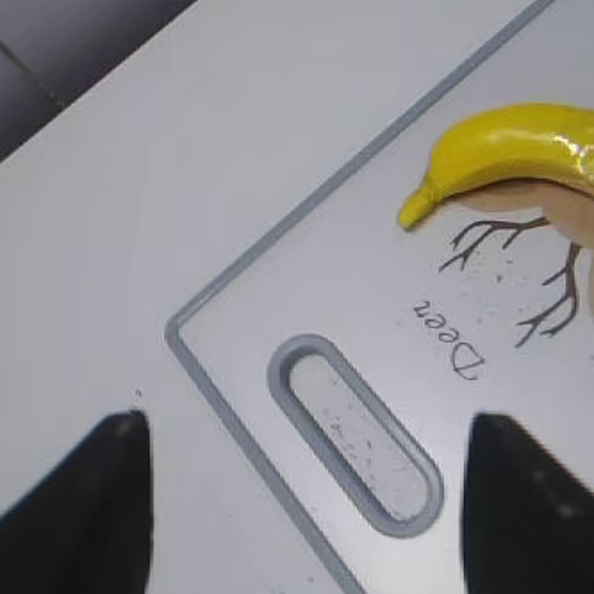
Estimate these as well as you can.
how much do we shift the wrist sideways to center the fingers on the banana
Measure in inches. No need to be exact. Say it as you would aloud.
right by five inches

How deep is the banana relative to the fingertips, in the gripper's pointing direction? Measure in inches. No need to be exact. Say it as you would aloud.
eleven inches

